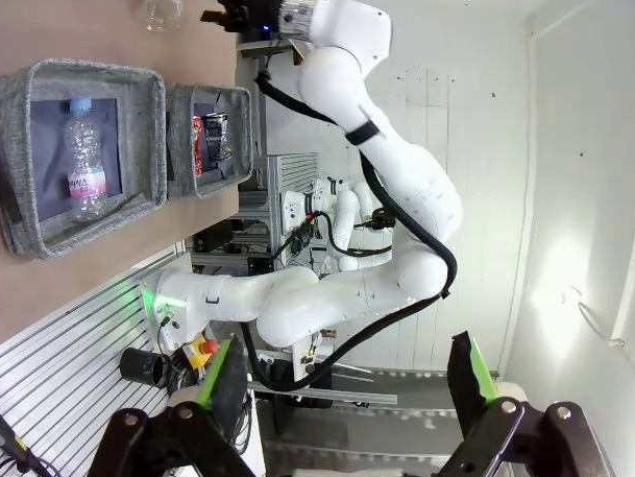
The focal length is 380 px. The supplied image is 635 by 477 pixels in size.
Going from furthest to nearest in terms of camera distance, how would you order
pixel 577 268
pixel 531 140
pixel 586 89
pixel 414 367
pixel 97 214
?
pixel 414 367, pixel 531 140, pixel 577 268, pixel 586 89, pixel 97 214

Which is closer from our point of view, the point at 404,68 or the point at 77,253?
the point at 77,253

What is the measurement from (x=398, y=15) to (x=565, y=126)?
182.5cm

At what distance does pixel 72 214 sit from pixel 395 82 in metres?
3.351

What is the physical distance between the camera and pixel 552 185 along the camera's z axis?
275.8 centimetres

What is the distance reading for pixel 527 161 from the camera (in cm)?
322.3

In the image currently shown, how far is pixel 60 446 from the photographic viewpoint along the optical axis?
0.532 meters

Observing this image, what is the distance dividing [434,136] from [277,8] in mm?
3137

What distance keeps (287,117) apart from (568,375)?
3377mm

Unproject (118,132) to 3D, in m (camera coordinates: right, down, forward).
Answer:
(-0.325, -0.174, 0.541)

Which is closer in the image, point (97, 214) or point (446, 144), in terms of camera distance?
point (97, 214)

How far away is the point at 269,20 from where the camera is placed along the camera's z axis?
0.532 metres

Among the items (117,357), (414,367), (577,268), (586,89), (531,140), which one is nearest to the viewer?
(117,357)

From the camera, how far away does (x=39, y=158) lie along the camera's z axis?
385 mm

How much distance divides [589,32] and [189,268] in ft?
9.036

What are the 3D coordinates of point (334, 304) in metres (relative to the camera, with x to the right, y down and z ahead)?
(0.033, 0.132, 0.753)

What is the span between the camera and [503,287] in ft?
11.914

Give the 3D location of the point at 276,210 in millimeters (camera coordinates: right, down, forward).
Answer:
(-211, -147, 1955)

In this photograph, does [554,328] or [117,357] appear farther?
[554,328]

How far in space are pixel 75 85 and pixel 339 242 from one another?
5.256 ft

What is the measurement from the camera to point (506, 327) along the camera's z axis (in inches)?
147.08

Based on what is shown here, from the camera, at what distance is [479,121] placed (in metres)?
3.232

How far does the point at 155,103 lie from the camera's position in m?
0.544
